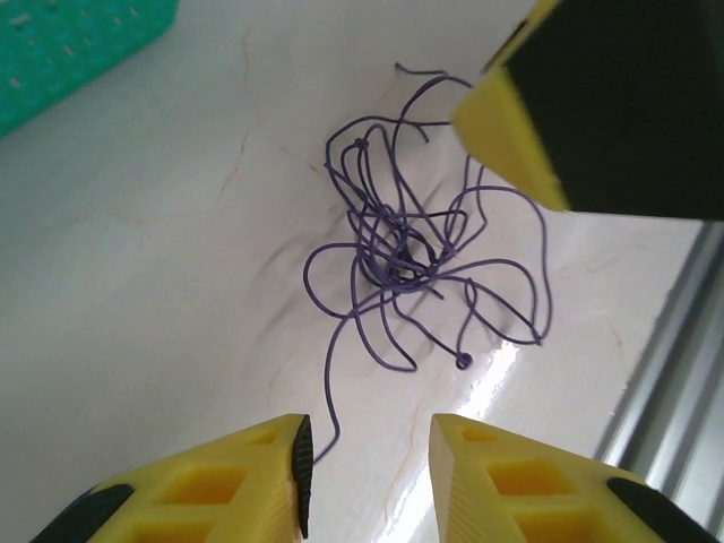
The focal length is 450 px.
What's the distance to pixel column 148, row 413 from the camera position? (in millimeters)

The depth is 174 mm.

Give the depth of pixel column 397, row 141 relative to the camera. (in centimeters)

Close to 23 cm.

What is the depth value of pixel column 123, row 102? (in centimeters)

I'd estimate 20 cm.

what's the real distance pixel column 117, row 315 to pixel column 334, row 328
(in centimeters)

9 cm

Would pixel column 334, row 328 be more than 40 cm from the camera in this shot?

no

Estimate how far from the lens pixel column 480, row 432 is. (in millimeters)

Its depth is about 81 mm.

